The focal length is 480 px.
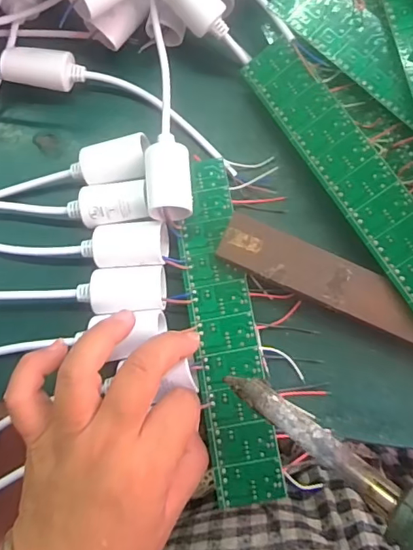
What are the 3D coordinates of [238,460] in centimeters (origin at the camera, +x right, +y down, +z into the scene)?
(1.9, 10.4, 29.6)

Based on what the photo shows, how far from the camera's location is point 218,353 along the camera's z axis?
30.4 centimetres

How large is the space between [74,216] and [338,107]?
0.593 ft

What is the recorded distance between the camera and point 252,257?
0.292 metres

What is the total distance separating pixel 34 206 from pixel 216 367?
170 mm

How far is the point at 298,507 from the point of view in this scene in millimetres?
342

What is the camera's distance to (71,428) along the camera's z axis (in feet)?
0.812

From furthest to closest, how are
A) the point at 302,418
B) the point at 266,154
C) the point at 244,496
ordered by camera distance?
the point at 266,154
the point at 244,496
the point at 302,418

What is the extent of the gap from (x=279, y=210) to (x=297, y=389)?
11.4 centimetres

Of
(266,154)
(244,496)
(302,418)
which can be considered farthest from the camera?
(266,154)

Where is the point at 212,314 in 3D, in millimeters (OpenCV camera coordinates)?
(4, 23, 306)

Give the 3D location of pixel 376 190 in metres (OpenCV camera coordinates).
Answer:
(0.103, -0.051, 0.284)

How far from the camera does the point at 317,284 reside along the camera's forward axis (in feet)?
0.953

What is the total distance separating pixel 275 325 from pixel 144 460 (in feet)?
0.377

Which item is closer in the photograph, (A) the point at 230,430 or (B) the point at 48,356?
(B) the point at 48,356

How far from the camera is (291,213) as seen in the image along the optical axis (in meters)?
0.321

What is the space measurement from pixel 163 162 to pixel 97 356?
0.120 metres

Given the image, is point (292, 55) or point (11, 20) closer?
point (292, 55)

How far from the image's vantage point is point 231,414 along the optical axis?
0.983 feet

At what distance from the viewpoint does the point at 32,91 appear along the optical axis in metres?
0.341

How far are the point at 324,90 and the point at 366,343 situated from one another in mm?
161

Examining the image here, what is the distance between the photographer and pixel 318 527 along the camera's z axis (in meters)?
0.330

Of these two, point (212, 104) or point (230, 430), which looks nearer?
point (230, 430)
